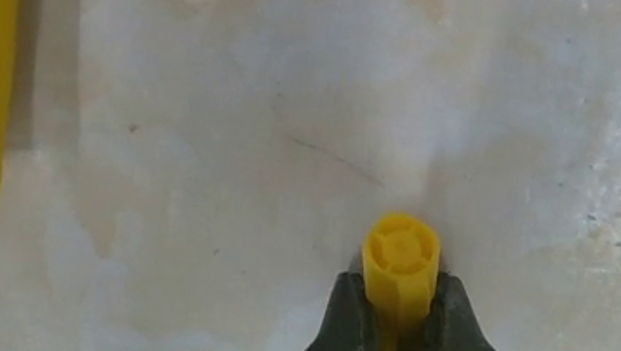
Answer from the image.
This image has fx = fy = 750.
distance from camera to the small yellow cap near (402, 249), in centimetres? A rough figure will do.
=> 13
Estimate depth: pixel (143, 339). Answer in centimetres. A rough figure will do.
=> 16
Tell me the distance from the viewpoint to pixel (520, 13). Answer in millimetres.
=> 129
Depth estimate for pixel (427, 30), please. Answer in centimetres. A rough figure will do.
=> 13
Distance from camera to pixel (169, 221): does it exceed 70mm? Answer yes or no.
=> yes
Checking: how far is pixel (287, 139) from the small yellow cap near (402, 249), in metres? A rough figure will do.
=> 0.03
